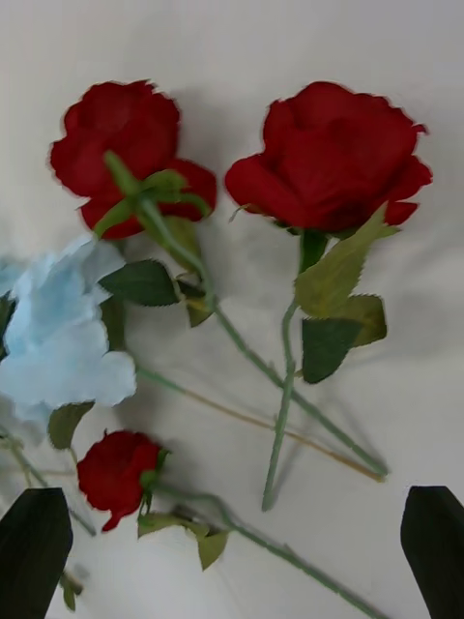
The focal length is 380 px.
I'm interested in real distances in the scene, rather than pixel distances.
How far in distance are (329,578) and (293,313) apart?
23.6 cm

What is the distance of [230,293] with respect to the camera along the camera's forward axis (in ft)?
0.910

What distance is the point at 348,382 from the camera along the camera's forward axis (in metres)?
0.253

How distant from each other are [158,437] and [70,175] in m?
0.251

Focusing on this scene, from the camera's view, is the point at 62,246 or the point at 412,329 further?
the point at 62,246

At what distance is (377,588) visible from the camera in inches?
11.59

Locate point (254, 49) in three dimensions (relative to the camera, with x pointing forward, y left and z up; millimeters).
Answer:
(218, -16, 152)

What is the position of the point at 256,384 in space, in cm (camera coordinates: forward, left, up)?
(29.1, -2.3, -5.6)

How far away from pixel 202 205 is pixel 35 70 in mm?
194

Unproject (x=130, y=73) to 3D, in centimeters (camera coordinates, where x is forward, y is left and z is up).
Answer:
(26.3, 6.8, 16.5)

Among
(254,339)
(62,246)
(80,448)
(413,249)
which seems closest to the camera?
(413,249)

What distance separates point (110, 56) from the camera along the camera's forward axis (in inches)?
10.46

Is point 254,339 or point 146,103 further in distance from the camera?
point 254,339

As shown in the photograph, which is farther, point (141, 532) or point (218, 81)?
point (141, 532)

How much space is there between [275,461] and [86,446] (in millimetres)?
248

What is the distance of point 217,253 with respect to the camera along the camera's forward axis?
0.895ft

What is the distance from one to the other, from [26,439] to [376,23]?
56.8cm

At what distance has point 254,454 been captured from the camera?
31.4 centimetres

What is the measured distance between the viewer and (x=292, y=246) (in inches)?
9.59

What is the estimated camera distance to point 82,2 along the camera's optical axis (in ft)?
0.865

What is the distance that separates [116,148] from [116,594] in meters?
0.578

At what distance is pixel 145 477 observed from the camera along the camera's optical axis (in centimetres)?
33.6

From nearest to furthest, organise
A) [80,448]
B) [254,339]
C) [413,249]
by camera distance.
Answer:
[413,249], [254,339], [80,448]
